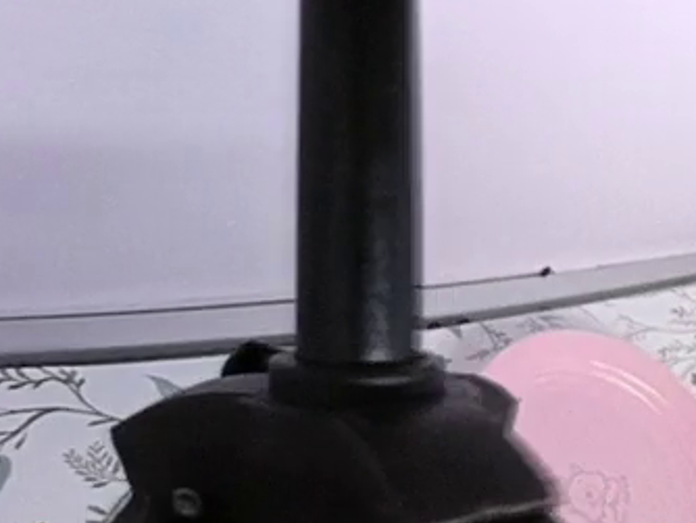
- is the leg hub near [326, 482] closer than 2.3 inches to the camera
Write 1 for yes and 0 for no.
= 0
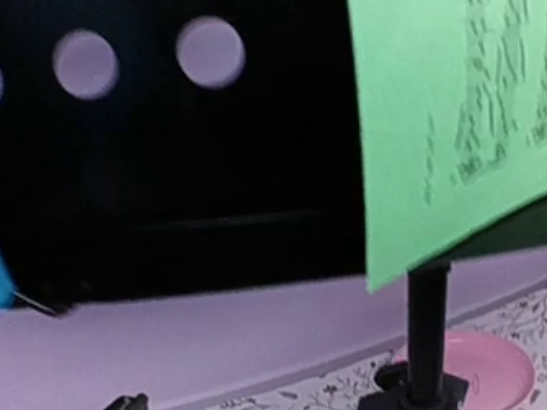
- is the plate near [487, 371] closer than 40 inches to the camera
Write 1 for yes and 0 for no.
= 1
